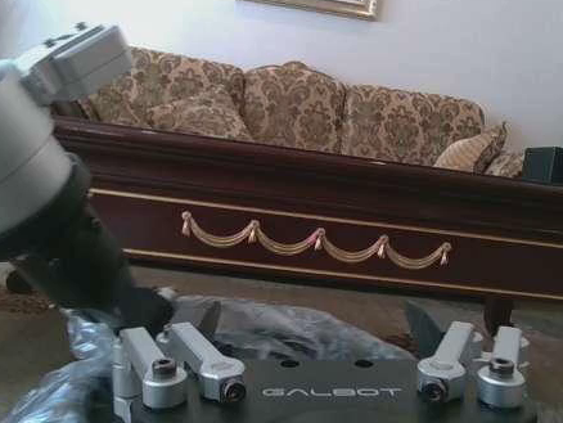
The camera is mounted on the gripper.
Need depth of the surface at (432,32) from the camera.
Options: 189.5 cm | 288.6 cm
288.6 cm
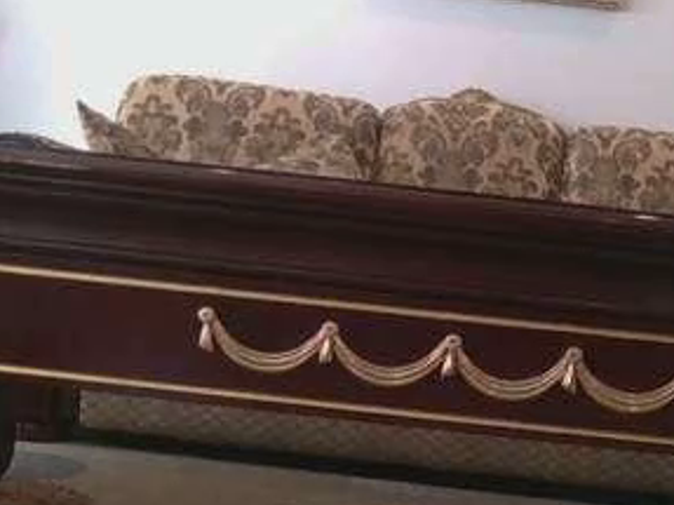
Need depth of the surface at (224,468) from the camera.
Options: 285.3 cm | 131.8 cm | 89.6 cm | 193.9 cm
193.9 cm
